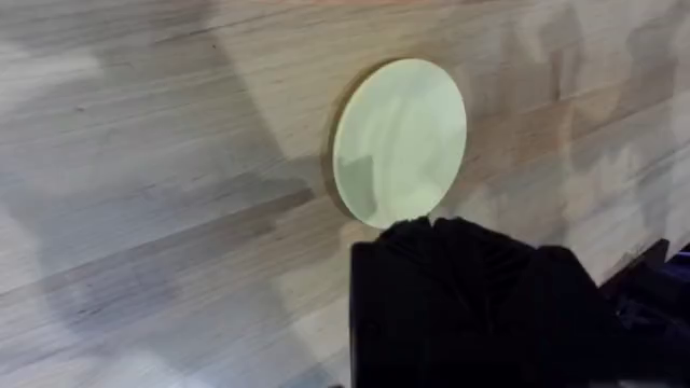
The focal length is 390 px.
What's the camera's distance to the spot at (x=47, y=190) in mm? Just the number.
170

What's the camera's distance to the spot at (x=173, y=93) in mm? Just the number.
186

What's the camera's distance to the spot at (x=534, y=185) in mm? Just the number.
381

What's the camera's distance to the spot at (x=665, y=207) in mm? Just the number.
600

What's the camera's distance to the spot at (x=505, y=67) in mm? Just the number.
307

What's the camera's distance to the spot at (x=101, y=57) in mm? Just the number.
167

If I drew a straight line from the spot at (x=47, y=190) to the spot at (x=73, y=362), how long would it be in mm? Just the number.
90

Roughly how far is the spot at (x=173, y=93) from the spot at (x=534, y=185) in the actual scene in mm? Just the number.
332

